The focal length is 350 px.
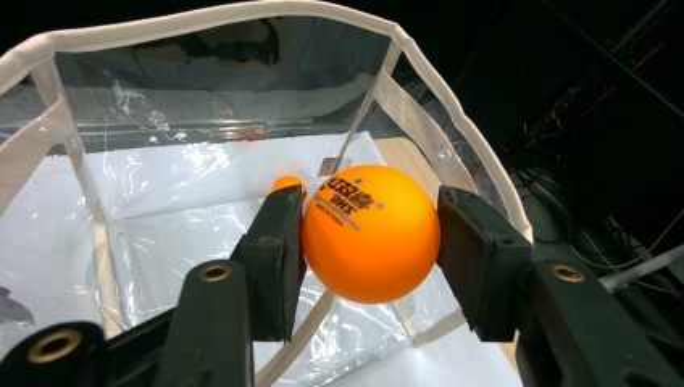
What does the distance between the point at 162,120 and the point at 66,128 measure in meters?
0.083

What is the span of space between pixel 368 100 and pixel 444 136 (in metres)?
0.094

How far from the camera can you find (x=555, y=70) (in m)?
1.215

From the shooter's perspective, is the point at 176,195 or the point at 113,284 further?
the point at 176,195

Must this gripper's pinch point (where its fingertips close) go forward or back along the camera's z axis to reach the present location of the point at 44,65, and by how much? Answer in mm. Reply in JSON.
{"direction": "forward", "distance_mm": 45}

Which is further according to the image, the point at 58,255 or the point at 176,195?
the point at 176,195

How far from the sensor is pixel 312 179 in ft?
1.405

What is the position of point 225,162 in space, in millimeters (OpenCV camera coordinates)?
(-132, -35, 399)

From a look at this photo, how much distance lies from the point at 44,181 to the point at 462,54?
1288 mm

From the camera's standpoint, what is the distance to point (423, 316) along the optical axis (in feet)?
1.185

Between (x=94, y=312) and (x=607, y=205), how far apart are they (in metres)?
1.597

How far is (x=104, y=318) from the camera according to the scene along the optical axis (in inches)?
10.67

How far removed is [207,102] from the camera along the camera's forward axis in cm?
27.8

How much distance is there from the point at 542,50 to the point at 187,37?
1.299 meters

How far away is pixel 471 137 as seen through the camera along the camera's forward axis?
221 millimetres

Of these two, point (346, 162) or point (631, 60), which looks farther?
point (631, 60)

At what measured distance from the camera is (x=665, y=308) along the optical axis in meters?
1.388

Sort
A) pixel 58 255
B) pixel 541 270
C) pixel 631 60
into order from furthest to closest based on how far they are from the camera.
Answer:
1. pixel 631 60
2. pixel 58 255
3. pixel 541 270

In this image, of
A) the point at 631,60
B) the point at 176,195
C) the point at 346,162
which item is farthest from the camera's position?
the point at 631,60

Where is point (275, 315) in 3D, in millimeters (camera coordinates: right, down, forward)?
(-14, 25, 72)

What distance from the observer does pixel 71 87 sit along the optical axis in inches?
7.29

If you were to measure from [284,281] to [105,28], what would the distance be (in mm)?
169

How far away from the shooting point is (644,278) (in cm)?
138.2

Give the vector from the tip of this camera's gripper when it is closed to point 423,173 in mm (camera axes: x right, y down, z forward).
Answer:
(114, -36, 414)

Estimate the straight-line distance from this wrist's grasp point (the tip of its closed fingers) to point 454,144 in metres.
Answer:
0.161

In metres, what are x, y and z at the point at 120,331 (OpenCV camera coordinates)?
(-0.169, 0.106, 0.266)

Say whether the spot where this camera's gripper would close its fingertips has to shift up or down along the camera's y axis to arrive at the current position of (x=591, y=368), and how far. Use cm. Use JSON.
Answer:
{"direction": "down", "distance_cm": 1.6}
